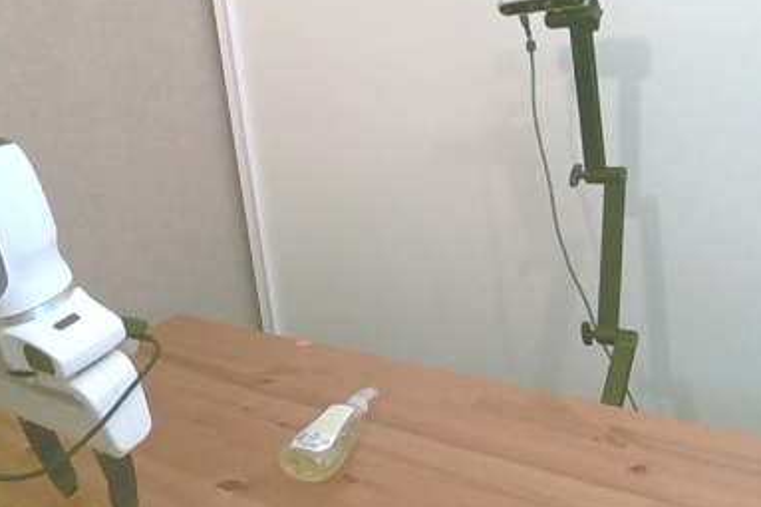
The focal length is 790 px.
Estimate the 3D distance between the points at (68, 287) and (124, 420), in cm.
11.6
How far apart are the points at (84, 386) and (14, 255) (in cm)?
11.2
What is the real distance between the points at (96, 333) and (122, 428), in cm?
7.7
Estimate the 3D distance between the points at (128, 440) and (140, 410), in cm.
2.4
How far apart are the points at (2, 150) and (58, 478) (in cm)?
32.4
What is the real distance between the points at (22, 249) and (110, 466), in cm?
19.7
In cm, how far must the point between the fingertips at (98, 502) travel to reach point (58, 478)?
4.6
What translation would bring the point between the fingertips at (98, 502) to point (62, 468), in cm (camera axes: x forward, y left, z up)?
1.5, 3.7, 2.6
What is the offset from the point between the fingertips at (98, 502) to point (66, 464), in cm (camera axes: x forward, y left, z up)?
1.8, 3.4, 2.9
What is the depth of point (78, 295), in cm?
64.9
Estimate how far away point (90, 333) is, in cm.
60.6
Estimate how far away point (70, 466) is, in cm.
74.4
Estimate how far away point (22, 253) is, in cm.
60.0
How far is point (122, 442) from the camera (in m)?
0.612
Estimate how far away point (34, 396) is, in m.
0.670
